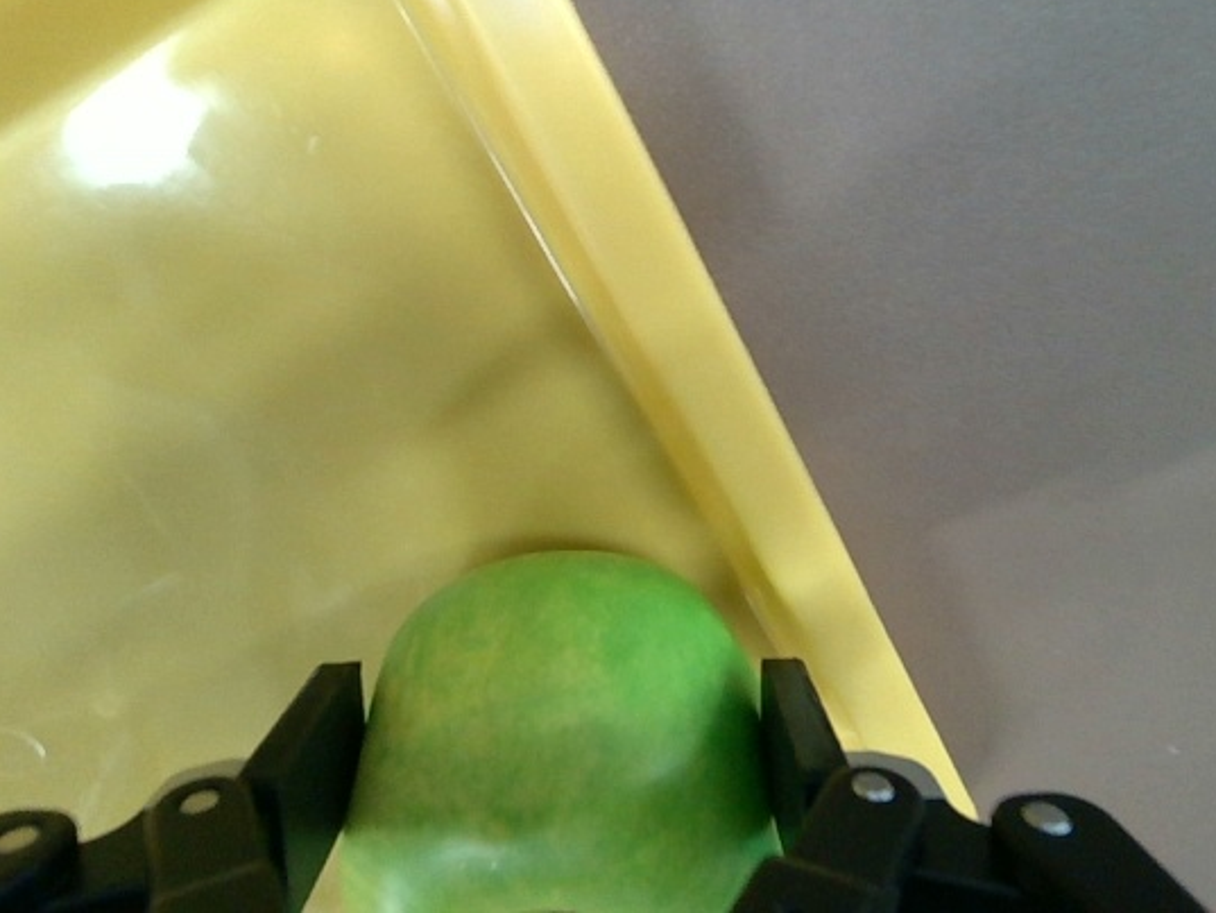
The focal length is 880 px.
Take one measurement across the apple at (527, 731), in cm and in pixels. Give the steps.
Actual span ≈ 6.1 cm
Edge pixels: (367, 731), (757, 731)
Span in the image = 757 - 367 = 390 px
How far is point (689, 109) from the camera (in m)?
0.152
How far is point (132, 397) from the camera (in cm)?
16.8
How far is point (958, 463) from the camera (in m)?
0.184
